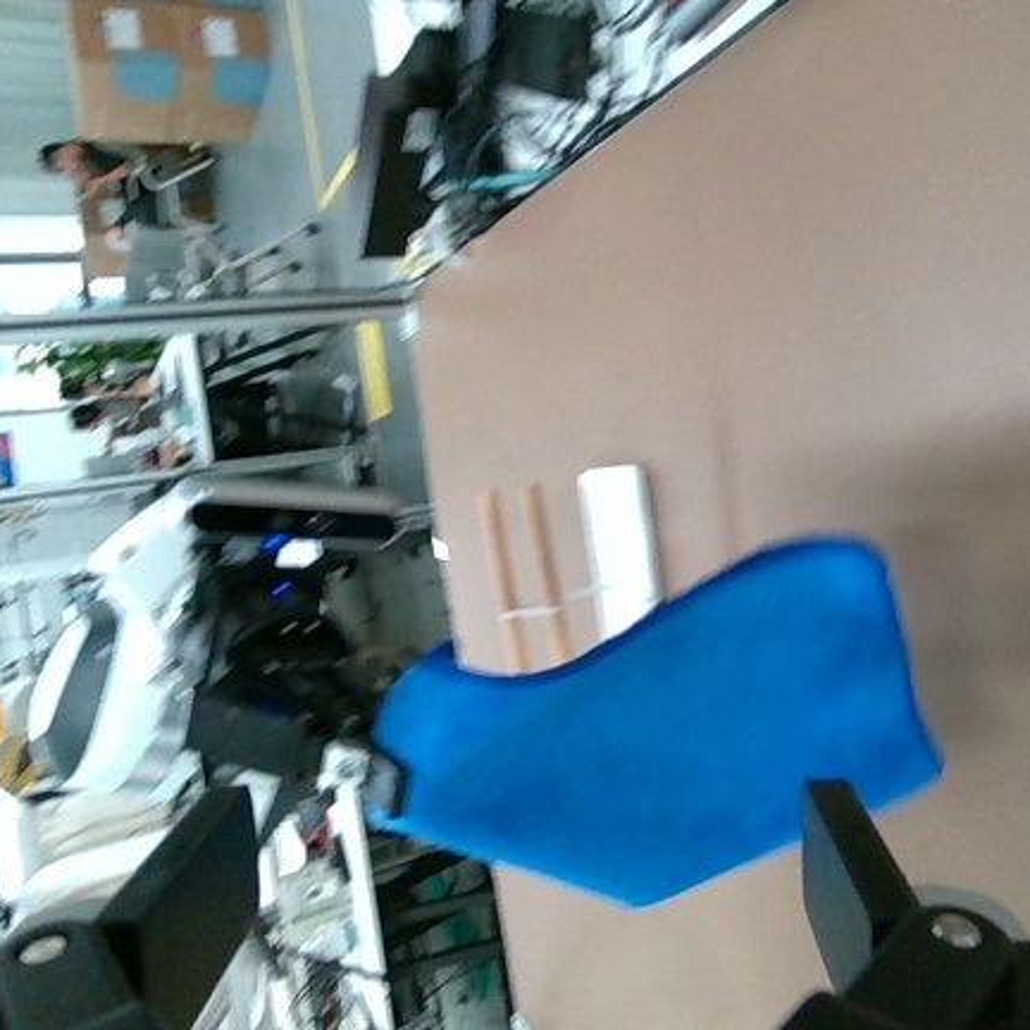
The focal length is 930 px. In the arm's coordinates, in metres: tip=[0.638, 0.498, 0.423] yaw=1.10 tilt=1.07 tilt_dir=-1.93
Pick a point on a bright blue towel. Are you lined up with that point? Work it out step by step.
Bright blue towel: pixel (628, 773)
Where the gripper would land if lowered vertically: right of the image
Offset right in the image ≈ -0.202 m
Offset up in the image ≈ -0.143 m
Image right, in the arm's axes = (cos(yaw), sin(yaw)) = (cos(1.10), sin(1.10)) = (0.454, 0.891)
Image up, in the arm's axes = (-sin(yaw), cos(yaw)) = (-0.891, 0.454)
Move = offset right × image right + offset up × image up = -0.202 × (0.454, 0.891) + (-0.143) × (-0.891, 0.454) = (0.036, -0.245) m
New position = tip + move = (0.638, 0.498) + (0.036, -0.245) = (0.674, 0.253) m
Distance to move = √(0.036² + (-0.245)²) = 0.248 m
Lined up (within 0.02 m)? 0.248 ≥ 0.02, so no
